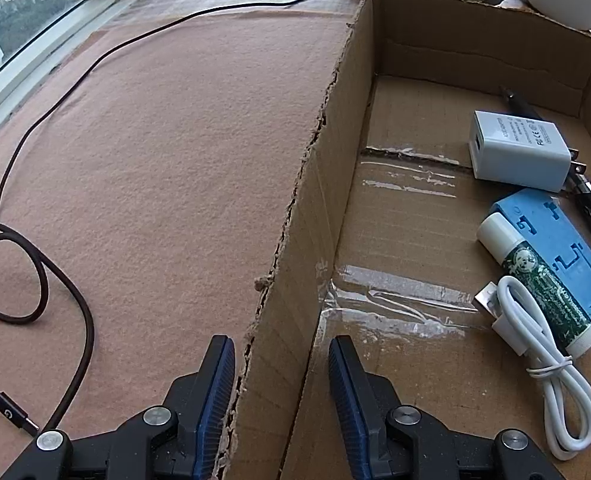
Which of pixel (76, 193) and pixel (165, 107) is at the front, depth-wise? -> Pixel (76, 193).
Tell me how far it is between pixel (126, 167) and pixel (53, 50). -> 28cm.
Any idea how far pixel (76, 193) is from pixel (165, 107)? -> 8cm.
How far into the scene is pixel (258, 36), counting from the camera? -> 27cm.
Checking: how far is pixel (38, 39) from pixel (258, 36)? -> 30cm.
